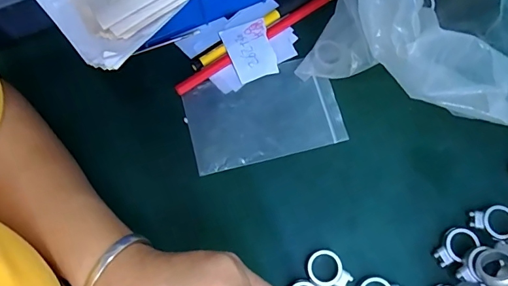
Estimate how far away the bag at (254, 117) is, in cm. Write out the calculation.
Endpoints: (189, 136), (336, 100)
True size ≈ 12.7 cm
Size in the image = √((336 − 189)² + (136 − 100)²) = 151 px
Focal length ≈ 410 px
Distance = focal length × true size / size in the image = 410 × 12.7 / 151 = 34.5 cm
